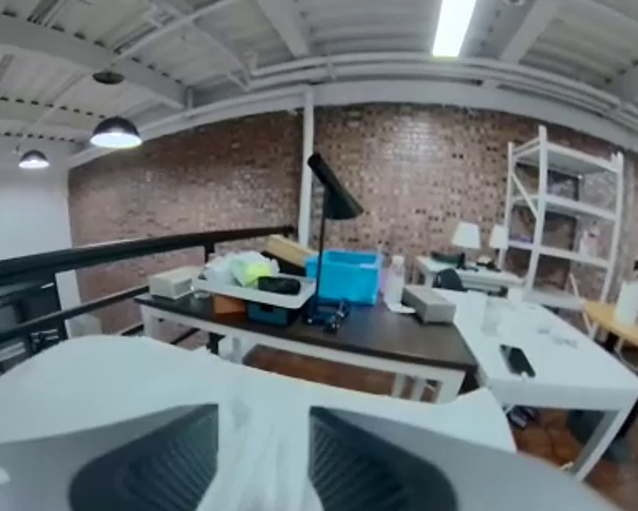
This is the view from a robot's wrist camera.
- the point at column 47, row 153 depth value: 10.8 feet.
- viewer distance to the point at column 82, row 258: 2.1 feet.
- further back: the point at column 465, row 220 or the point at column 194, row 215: The point at column 194, row 215.
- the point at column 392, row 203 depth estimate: 8.9 feet.
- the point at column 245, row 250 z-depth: 10.3 feet.
